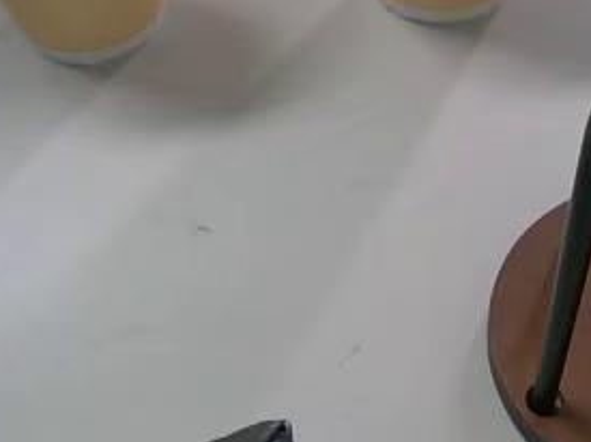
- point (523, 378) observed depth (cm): 21
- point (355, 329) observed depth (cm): 24
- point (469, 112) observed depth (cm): 29
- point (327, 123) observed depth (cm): 29
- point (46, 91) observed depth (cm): 32
